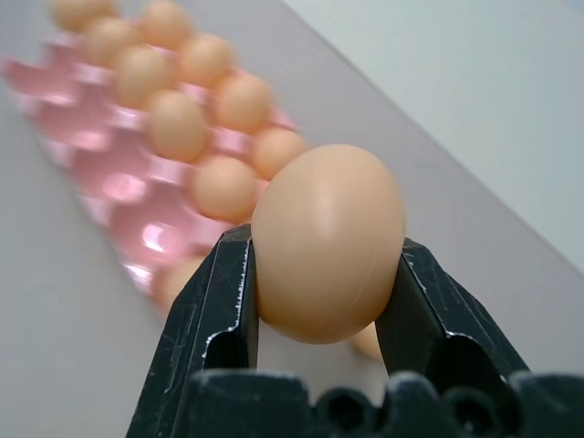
<question>Range to the point at (93, 153)?</question>
<answer>21.3 centimetres</answer>
<question>How far away does the point at (261, 158) sit from the point where this was shot?</question>
<answer>22.3 centimetres</answer>
<question>i need the depth for the point at (192, 255)</question>
<answer>19.3 centimetres</answer>
<question>Calculate the distance from the point at (281, 190) to the point at (261, 158).</question>
<answer>14.5 centimetres</answer>
<question>Which is further off, the point at (256, 130) or the point at (417, 309)?</question>
<answer>the point at (256, 130)</answer>
<question>What's the camera depth reading for the point at (119, 66)?</question>
<answer>23.4 centimetres</answer>
